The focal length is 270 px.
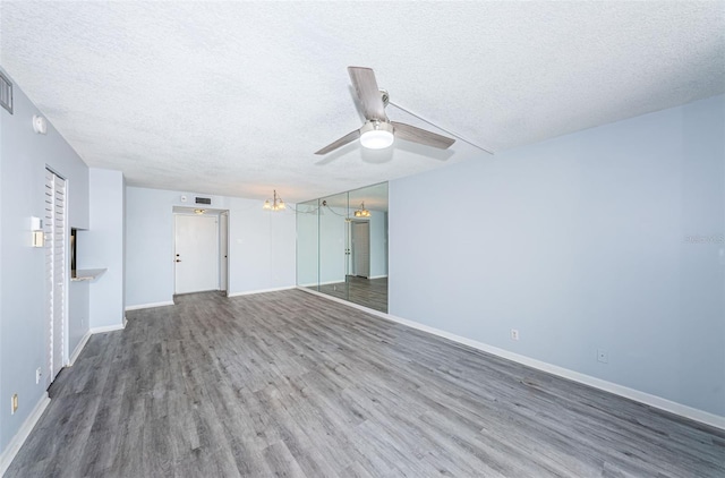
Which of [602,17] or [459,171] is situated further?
[459,171]

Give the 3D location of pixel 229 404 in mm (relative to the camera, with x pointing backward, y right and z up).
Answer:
(-2402, -1192, -1487)

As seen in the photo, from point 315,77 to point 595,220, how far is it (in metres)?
2.92

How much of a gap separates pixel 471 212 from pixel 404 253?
1388 mm

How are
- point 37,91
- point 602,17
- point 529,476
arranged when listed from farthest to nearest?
point 37,91, point 529,476, point 602,17

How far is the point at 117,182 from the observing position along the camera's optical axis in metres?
4.27

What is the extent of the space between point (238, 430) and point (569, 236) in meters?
3.58

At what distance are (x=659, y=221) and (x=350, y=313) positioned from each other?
4.45m

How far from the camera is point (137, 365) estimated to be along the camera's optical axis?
3.14m

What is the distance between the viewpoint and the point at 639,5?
1.28 m

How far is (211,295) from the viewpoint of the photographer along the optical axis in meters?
6.92

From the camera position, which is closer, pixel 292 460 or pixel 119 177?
pixel 292 460

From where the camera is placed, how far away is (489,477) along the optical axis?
1.66 meters

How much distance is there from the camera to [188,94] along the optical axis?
2.03 m

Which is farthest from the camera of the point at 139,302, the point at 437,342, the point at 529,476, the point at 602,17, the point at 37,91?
the point at 139,302

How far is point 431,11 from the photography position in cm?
130

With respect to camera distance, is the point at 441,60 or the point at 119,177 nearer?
the point at 441,60

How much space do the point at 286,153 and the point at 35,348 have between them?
2.91 metres

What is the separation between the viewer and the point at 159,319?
15.9ft

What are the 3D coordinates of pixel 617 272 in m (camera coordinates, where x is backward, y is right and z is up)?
(-2.55, 2.43, -0.32)

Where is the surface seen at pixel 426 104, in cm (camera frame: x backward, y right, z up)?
(-217, 52, 109)

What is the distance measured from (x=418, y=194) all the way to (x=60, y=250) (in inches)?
181

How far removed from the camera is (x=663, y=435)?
2010 millimetres
